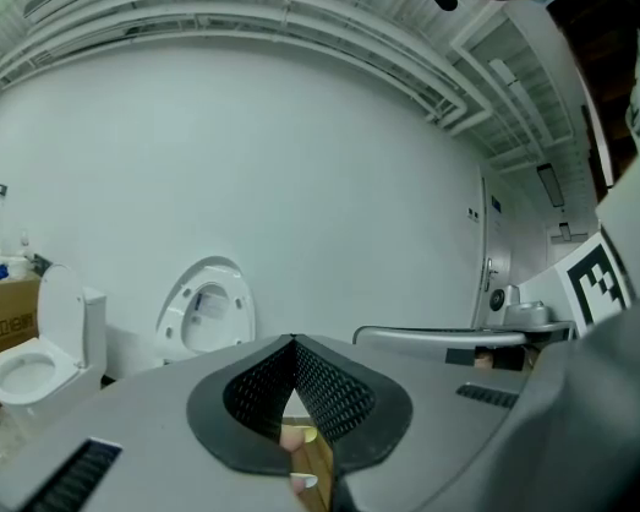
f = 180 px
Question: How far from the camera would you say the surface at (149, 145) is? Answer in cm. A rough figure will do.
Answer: 68

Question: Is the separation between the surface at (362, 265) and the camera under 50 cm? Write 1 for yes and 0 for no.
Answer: 0

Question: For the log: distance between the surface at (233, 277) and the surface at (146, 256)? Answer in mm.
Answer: 495

